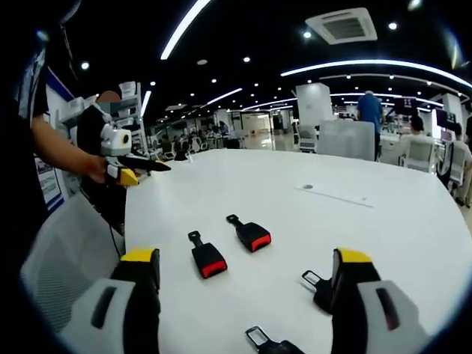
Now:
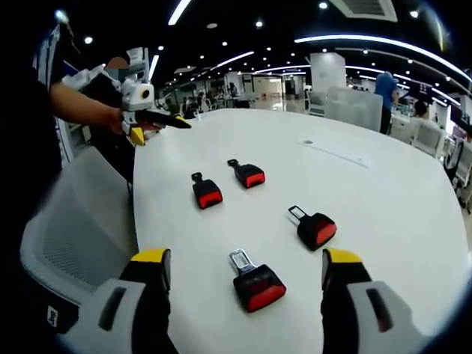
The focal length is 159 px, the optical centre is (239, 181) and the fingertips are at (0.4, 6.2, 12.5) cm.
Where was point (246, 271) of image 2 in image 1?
[266, 348]
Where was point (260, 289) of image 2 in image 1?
out of view
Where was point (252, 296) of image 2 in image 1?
out of view
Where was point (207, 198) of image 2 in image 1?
[210, 268]
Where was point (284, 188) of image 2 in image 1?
[292, 248]
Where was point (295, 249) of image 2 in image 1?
[314, 317]
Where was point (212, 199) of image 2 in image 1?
[215, 268]
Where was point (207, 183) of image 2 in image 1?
[207, 248]
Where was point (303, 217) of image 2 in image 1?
[319, 282]
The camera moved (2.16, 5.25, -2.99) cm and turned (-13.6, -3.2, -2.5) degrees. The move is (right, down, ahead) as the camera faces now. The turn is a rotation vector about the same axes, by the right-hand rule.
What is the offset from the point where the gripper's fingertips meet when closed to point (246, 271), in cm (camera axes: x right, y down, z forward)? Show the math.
Same point in image 1: (266, 348)
Lens distortion: too large to triangulate
Estimated depth ~ 17.9 cm
Right of the camera ~ 0.9 cm
Down from the camera ~ 11.4 cm
Offset = (right, down, depth) - fingertips = (0.9, 11.4, 17.9) - (0.4, 6.2, 12.5) = (0.5, 5.2, 5.4) cm
Between the fingers? no
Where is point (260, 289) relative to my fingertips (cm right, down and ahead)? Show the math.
Same point in image 1: out of view, so can't triangulate
Estimated depth ~ 13.6 cm
Right of the camera ~ 2.2 cm
Down from the camera ~ 11.1 cm
Offset = (right, down, depth) - fingertips = (2.2, 11.1, 13.6) - (0.4, 6.2, 12.5) = (1.8, 4.9, 1.1) cm
Between the fingers? no
